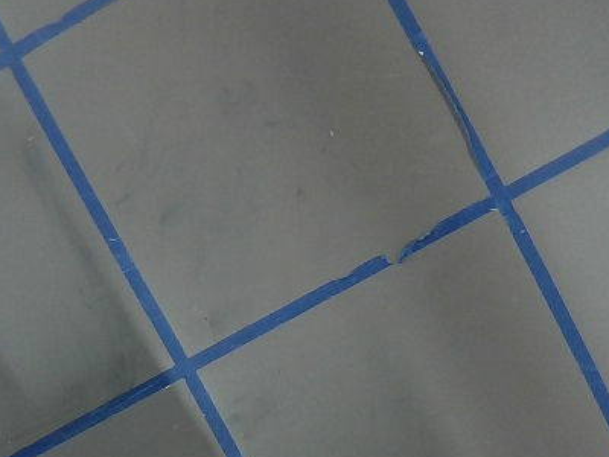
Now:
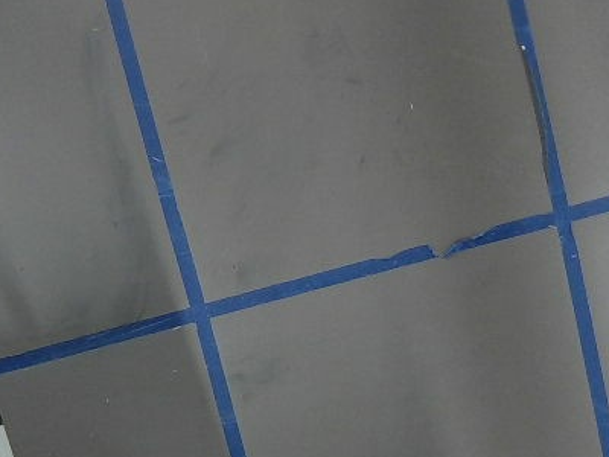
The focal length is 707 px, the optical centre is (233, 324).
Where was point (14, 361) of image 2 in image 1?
[29, 451]
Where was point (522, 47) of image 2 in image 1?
[421, 53]
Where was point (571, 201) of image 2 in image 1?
[506, 181]
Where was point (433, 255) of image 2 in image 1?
[387, 263]
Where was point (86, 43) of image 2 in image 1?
[25, 152]
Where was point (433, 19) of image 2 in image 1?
[331, 49]
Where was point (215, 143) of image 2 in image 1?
[161, 212]
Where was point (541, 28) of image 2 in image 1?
[434, 31]
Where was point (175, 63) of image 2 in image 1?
[108, 149]
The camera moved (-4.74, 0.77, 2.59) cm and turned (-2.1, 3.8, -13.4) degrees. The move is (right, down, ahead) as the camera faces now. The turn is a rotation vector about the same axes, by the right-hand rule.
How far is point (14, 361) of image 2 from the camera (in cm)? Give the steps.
Match in image 1: (29, 451)
Lens distortion: small
Without the rotation = (29, 451) rotated by (2.1, -3.8, 13.4) degrees = (-43, 370)
Shift in x = -43 - 14 = -57 px
Pixels from centre = -43 - 233 = -276 px
Depth = (focal length * move right - pixels from centre * move ahead) / shift = (707 * (-4.74) - (-276) * 2.59) / (-57) = (-3351.18 - (-714.84)) / (-57) = -2636.34 / (-57) = 46.3 cm
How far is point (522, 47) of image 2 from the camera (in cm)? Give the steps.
Match in image 1: (421, 53)
Lens distortion: small
Without the rotation = (421, 53) rotated by (2.1, -3.8, 13.4) degrees = (434, 74)
Shift in x = 434 - 522 = -88 px
Pixels from centre = 434 - 233 = 201 px
Depth = (focal length * move right - pixels from centre * move ahead) / shift = (707 * (-4.74) - 201 * 2.59) / (-88) = (-3351.18 - 520.59) / (-88) = -3871.77 / (-88) = 44.0 cm
